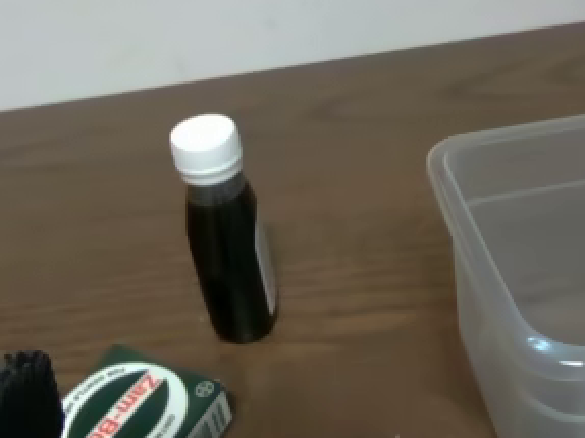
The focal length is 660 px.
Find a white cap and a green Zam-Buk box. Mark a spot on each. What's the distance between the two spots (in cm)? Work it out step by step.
White cap: at (202, 137), depth ≈ 29.8 cm
Green Zam-Buk box: at (149, 414), depth ≈ 27.9 cm
Offset in the image plane ≈ 11.9 cm
Depth offset = 29.8 − 27.9 = 1.9 cm
Straight-line distance = √(offset in the image plane² + depth offset²) = √(11.9² + 1.9²) = 12.1 cm
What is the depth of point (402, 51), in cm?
63.2
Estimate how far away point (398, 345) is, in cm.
33.4
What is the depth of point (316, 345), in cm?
33.8
